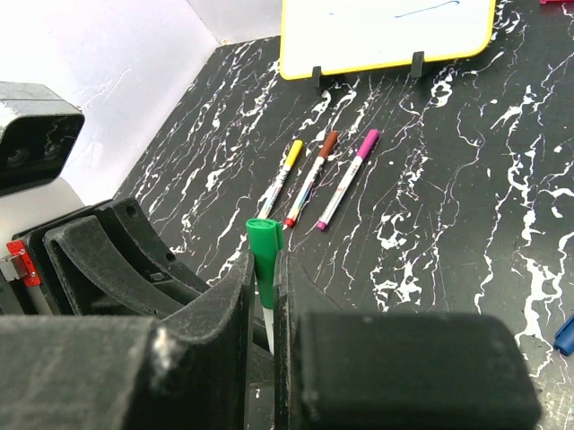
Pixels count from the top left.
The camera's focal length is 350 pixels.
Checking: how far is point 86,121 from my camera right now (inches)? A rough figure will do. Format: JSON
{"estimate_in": 26}
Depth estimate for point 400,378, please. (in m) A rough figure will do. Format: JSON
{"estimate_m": 0.03}
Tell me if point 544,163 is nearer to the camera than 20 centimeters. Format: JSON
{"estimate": false}
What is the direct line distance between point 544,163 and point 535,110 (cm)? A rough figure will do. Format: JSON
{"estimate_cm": 7}
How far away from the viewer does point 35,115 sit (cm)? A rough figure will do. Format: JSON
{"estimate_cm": 13}
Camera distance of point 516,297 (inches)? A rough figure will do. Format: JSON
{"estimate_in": 11}
